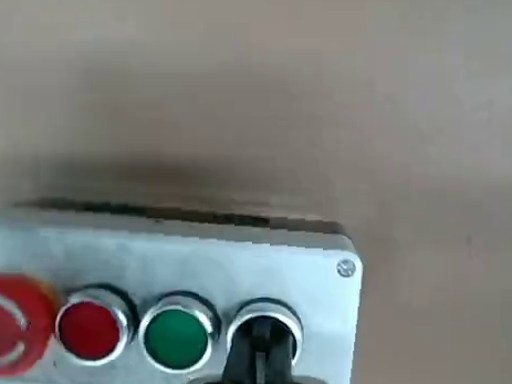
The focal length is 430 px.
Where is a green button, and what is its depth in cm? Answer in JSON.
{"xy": [175, 339], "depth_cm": 15.8}
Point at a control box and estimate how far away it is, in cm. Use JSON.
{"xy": [84, 299], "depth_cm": 15.6}
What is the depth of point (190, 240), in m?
0.164
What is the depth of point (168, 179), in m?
0.228
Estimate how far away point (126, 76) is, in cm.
22.1
